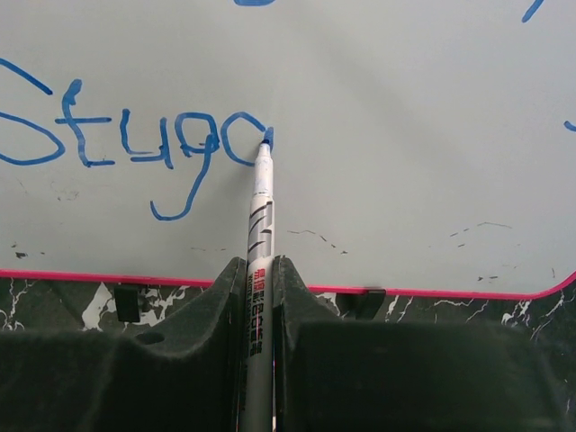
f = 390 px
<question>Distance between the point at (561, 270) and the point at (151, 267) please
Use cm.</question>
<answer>28.2 cm</answer>
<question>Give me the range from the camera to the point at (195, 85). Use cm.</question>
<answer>15.5 cm</answer>
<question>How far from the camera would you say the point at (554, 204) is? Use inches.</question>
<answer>9.0 in</answer>
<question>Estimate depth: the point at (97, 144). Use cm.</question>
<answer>16.9 cm</answer>
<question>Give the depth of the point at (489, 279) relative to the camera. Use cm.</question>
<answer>27.7 cm</answer>
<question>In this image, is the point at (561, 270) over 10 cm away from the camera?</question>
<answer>yes</answer>
